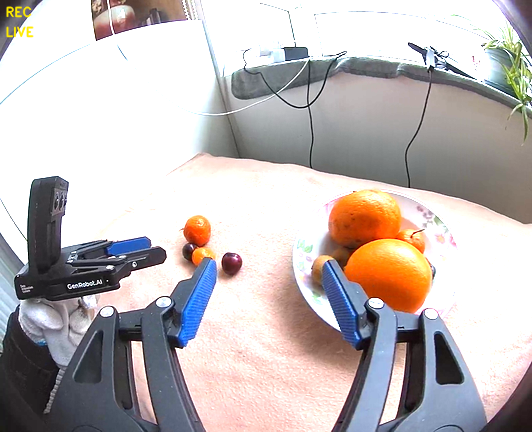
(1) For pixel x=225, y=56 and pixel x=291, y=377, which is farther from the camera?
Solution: pixel x=225, y=56
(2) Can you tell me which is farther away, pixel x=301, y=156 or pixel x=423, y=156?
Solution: pixel x=301, y=156
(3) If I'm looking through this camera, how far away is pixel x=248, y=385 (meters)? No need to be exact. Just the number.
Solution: 0.12
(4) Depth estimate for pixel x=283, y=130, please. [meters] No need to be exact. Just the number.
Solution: 0.49
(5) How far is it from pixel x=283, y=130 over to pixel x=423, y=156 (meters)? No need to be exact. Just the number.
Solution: 0.34
